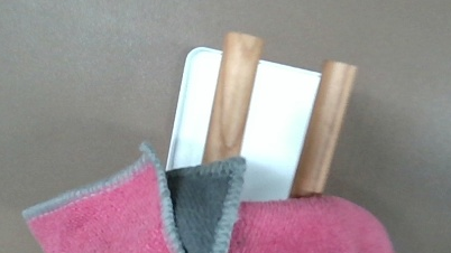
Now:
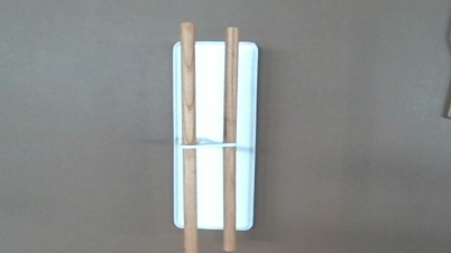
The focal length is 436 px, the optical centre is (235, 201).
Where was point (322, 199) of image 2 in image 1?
out of view
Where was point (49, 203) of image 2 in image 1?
out of view
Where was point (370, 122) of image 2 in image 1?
out of view
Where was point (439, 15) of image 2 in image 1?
out of view
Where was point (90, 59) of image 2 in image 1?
[20, 44]
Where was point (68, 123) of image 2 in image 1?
out of view
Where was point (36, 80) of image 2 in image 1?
out of view
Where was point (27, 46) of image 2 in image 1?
out of view
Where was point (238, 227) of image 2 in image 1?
out of view
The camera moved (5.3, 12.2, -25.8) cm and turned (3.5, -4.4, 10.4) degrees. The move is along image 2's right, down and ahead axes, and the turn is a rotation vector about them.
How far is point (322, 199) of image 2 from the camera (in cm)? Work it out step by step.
In image 1: out of view, so can't triangulate
Depth by eye ≈ 57.9 cm
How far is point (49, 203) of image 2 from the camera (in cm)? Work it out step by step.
In image 1: out of view, so can't triangulate
Depth by eye ≈ 59.6 cm
